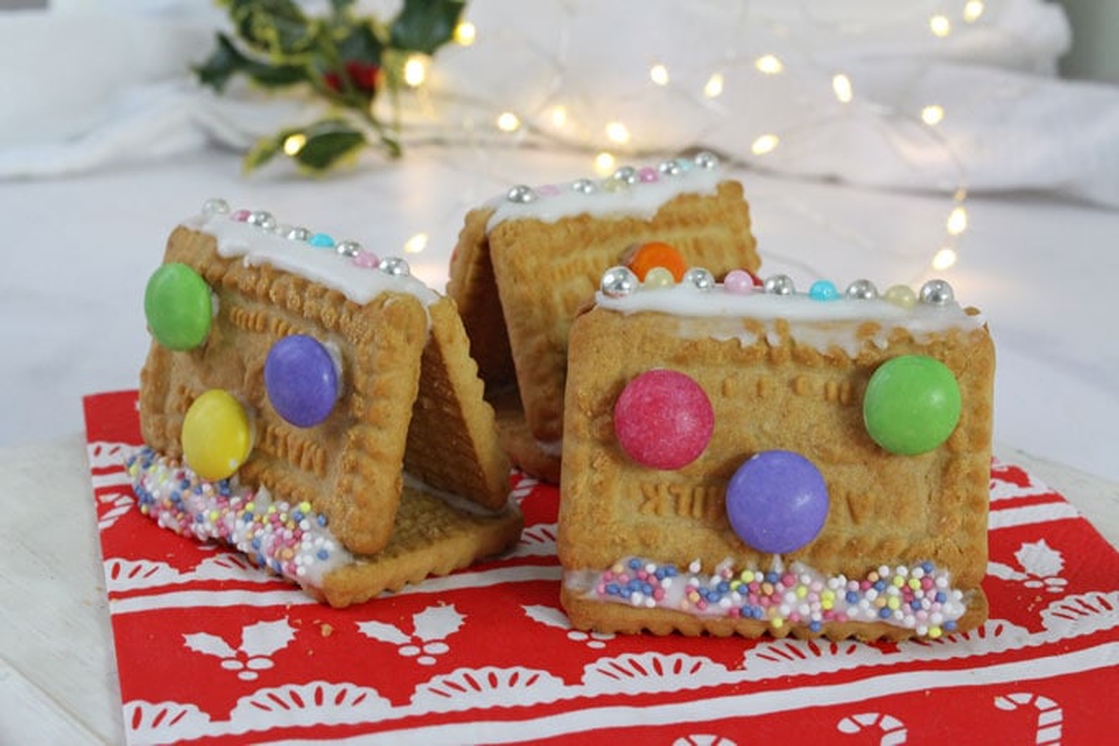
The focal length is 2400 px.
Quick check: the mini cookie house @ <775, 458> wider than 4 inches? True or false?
false

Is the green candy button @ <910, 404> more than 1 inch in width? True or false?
false

